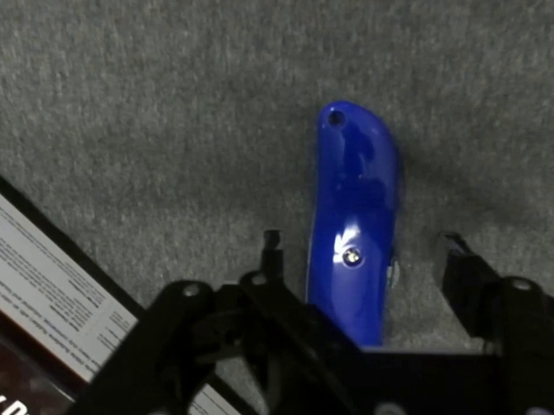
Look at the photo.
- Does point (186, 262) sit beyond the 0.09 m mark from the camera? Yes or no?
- Yes.
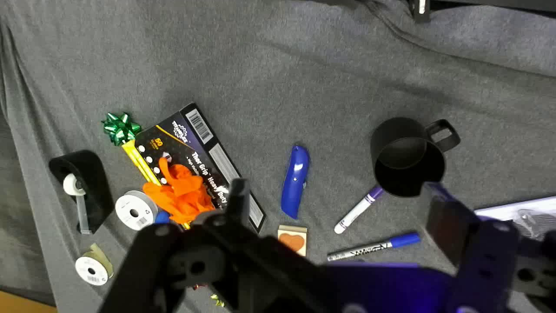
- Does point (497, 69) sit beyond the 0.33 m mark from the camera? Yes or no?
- Yes.
